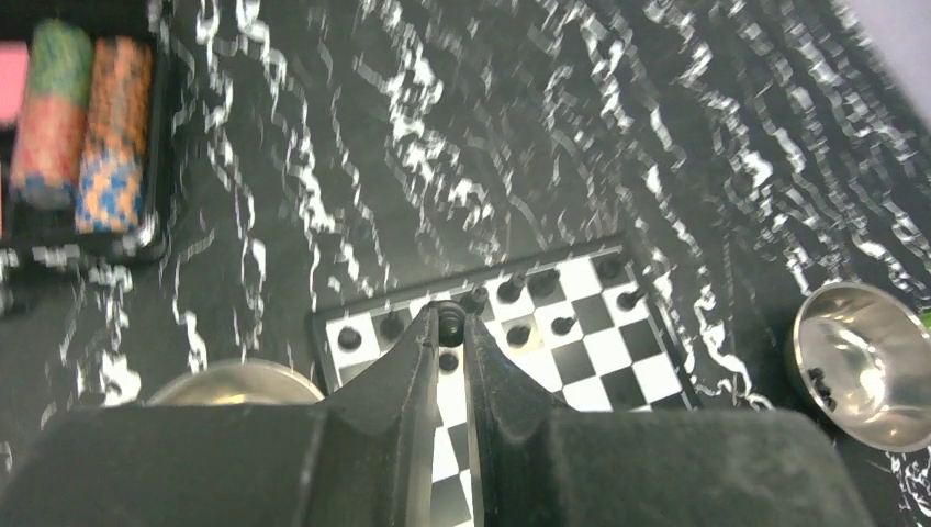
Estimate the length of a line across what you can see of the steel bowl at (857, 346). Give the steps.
Real size ≈ 13.3 cm
Opposite edges: (857, 283), (857, 439)
Apparent size = 439 − 283 = 156 px
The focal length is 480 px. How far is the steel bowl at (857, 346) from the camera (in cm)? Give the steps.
Distance = focal length × real size / apparent size = 480 × 13.3 / 156 = 40.9 cm
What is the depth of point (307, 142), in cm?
42.4
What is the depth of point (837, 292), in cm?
41.7
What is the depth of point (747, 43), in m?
0.560
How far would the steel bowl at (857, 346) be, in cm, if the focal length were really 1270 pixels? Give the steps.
Distance = focal length × real size / apparent size = 1270 × 13.3 / 156 = 108.3 cm
